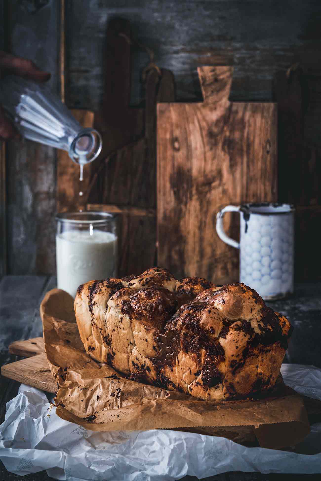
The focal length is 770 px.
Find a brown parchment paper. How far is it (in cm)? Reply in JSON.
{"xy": [150, 402], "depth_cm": 73.4}
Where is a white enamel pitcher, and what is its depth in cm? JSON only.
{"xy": [264, 247], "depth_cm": 105.6}
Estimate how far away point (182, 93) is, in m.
1.18
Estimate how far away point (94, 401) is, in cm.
75.0
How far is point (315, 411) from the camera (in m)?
0.75
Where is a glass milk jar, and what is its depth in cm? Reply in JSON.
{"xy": [85, 248], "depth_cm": 103.1}
